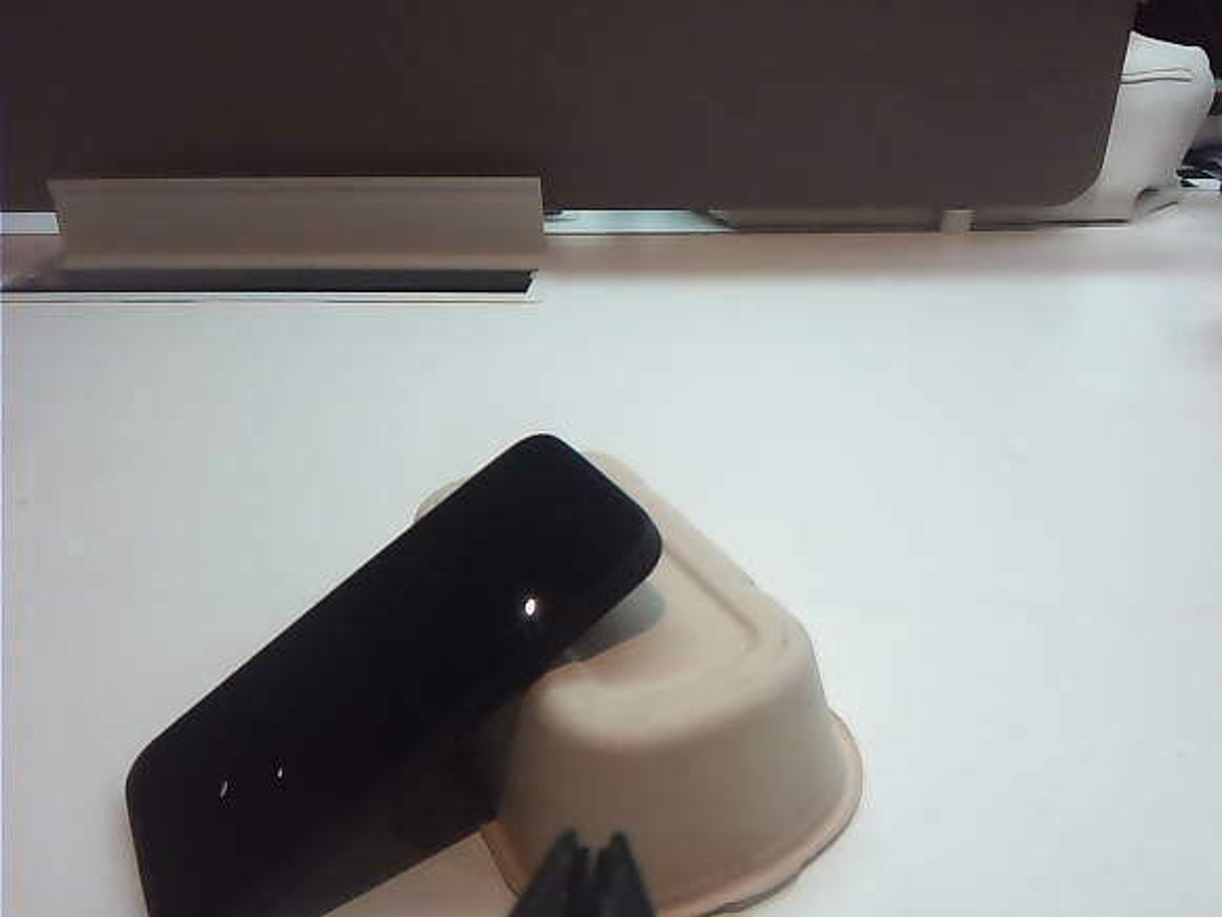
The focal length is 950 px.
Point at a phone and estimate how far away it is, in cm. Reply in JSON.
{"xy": [316, 777], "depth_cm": 25.0}
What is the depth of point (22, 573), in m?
0.386
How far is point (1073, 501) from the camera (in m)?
0.429
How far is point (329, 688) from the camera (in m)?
0.269
